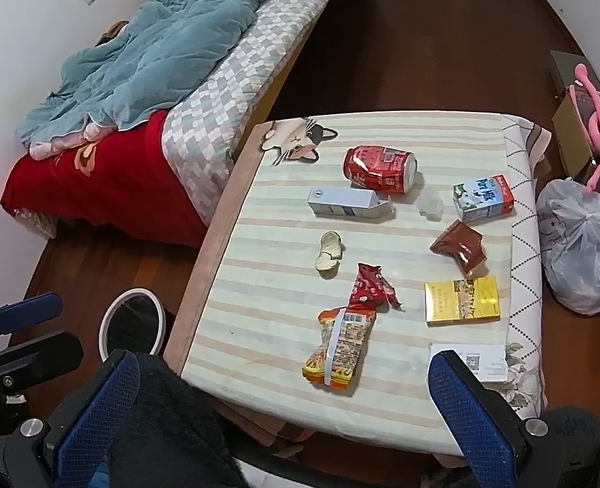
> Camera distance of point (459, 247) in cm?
43.4 cm
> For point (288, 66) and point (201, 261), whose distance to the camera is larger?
Point (288, 66)
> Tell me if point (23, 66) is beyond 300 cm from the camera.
No
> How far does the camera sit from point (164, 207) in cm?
94.5 cm
